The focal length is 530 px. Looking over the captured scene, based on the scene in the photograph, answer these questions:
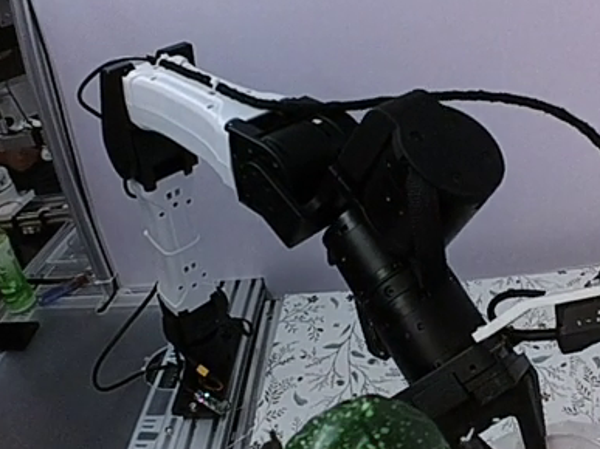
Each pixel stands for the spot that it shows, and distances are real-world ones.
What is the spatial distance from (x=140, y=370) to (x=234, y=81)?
0.461 meters

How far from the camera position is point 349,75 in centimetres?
74.2

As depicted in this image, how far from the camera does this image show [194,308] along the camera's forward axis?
0.652 metres

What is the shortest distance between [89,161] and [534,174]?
0.743 meters

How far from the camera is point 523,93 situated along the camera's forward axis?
742mm

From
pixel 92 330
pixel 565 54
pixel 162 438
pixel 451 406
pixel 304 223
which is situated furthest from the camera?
pixel 92 330

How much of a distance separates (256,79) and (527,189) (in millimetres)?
465

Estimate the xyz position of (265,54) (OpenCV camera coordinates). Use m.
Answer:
(-0.053, -0.245, 0.741)

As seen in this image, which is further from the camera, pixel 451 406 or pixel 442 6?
pixel 442 6

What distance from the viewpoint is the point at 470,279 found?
0.890 m

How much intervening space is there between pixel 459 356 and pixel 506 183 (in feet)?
2.065

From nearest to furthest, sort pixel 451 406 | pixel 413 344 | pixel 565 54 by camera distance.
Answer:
1. pixel 451 406
2. pixel 413 344
3. pixel 565 54

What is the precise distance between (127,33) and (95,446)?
595 mm

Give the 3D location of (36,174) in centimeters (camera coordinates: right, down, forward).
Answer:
(-77.3, -13.5, 141.4)

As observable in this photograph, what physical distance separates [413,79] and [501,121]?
15.2cm

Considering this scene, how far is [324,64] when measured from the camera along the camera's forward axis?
739mm

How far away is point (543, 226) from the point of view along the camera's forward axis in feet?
2.708

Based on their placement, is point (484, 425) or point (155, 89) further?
point (155, 89)

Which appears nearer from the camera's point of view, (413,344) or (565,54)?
(413,344)

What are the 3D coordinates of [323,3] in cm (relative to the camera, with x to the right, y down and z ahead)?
(2.8, -30.8, 69.5)

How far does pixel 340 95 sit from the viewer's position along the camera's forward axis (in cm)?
76.0

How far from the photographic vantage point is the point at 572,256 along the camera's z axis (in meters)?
0.846

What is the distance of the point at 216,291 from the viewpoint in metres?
0.674
